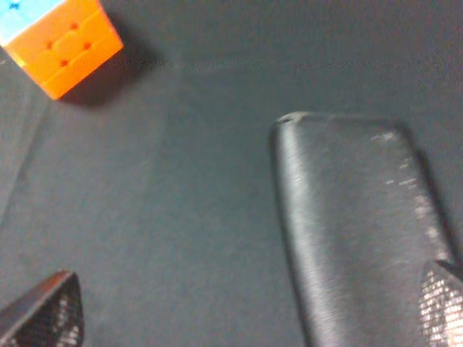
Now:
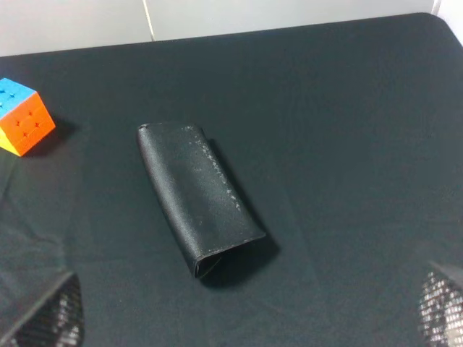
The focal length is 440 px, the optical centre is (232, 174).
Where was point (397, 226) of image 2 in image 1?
out of view
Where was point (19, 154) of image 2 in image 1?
[55, 96]
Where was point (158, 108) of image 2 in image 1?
[310, 47]
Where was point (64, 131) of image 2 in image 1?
[137, 60]
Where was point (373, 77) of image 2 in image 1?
out of view
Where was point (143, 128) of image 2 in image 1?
[290, 123]
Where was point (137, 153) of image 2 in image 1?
[261, 146]
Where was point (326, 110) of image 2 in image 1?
out of view
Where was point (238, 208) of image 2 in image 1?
out of view
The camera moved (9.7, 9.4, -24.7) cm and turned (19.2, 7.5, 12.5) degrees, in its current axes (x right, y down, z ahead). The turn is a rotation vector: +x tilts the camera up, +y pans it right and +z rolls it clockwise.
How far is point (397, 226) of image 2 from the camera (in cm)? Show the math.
Same point in image 1: out of view, so can't triangulate
Depth ~ 40.3 cm
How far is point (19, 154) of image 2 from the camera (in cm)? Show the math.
Same point in image 1: (55, 96)
Lens distortion: small
Corrected for the turn = (55, 96) rotated by (-19.2, -7.5, -12.5) degrees = (-16, 294)
Disparity in y = 294 - 154 = 140 px
Pixels from centre = 294 - 174 = 120 px
Depth = (focal length * move down - pixels from centre * move ahead) / disparity = (440 * 9.4 - 120 * (-24.7)) / 140 = (4136 - (-2964)) / 140 = 7100 / 140 = 50.7 cm
